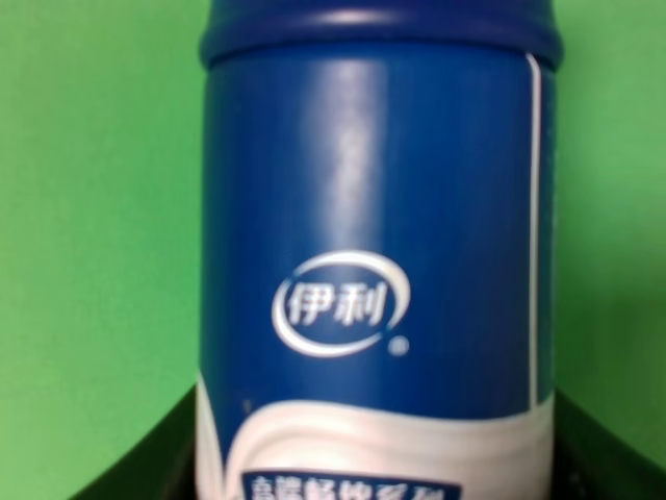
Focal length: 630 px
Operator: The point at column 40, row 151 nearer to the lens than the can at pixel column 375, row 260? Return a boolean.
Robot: false
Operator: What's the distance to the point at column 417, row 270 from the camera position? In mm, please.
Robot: Somewhere near 71 millimetres.
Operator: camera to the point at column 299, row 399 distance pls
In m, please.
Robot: The camera is 0.073 metres from the point at column 299, row 399.
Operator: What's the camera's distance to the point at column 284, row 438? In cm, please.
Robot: It's roughly 7.4 centimetres from the lens.
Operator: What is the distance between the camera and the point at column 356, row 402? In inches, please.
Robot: About 2.8 inches from the camera.
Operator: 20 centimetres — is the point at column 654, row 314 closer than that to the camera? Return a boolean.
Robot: true
